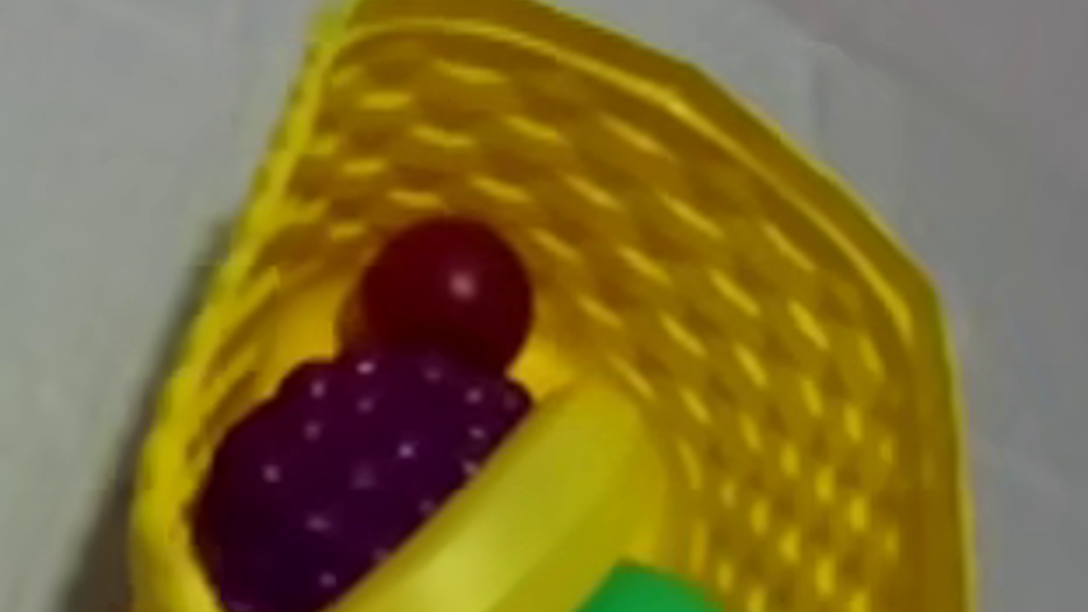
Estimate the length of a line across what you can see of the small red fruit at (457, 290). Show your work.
True span ≈ 4.4 cm
Opposite edges: (368, 268), (528, 308)
Span in the image = √((528 - 368)² + (308 - 268)²) = 165 px
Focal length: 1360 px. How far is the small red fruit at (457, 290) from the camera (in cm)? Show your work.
Distance from the camera = focal length · true span / span in the image = 1360 · 4.4 / 165 = 36.3 cm
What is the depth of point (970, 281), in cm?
55.8
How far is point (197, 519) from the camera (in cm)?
30.9
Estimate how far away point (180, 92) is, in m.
0.406
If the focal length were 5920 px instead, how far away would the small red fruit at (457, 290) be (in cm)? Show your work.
Distance from the camera = focal length · true span / span in the image = 5920 · 4.4 / 165 = 157.9 cm
